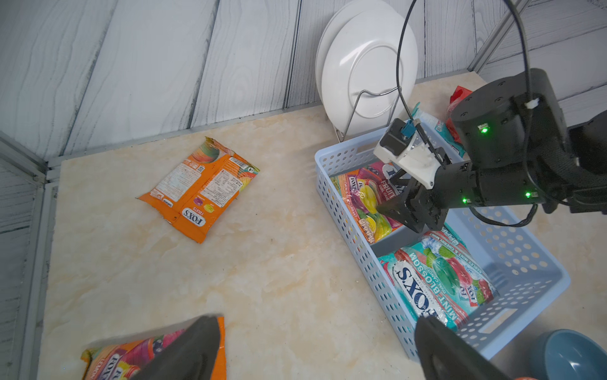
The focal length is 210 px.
the orange candy bag near 199,189 camera distance (millimetres)	371
TCP lateral offset to the light blue basket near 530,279 (millimetres; use signs: + is right)	349
sideways alignment to the orange candy bag near 199,189 (millimetres; use signs: + is right)	-195
the light blue basket depth value (millimetres)	335
